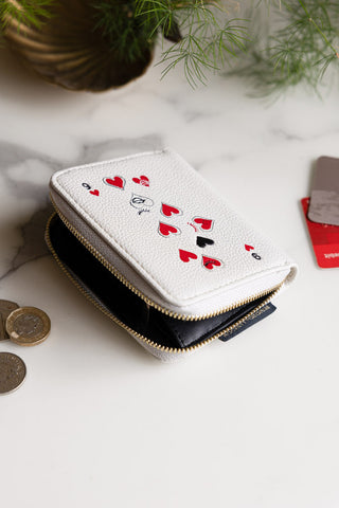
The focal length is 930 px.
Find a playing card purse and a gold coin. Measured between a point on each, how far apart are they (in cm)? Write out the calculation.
Playing card purse: pixel (160, 252), depth ≈ 48.2 cm
Gold coin: pixel (28, 326), depth ≈ 49.8 cm
Offset across the image ≈ 8.1 cm
Depth offset = 49.8 − 48.2 = 1.6 cm
Total distance = √(offset across the image² + depth offset²) = √(8.1² + 1.6²) = 8.3 cm
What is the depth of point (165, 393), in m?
0.49
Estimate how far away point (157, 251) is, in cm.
48.2
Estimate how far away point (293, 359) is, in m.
0.51
